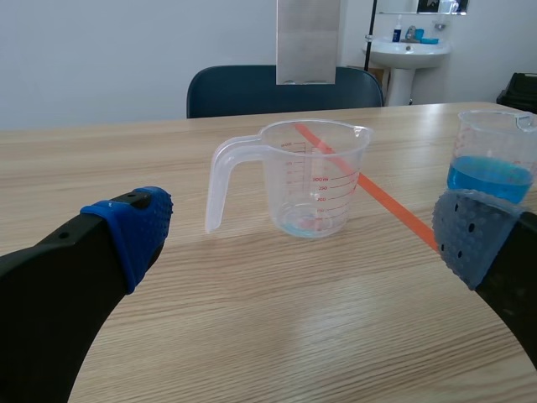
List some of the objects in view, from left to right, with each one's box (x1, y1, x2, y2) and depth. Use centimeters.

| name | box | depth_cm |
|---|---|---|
| dark blue chair | [187, 65, 383, 118] | 70.4 |
| clear plastic measuring cup | [206, 120, 373, 238] | 24.8 |
| orange tape strip | [295, 123, 438, 253] | 32.7 |
| white pedestal sink | [371, 38, 451, 106] | 230.3 |
| silver faucet | [401, 25, 420, 43] | 237.7 |
| clear plastic measuring cup | [447, 111, 537, 203] | 31.5 |

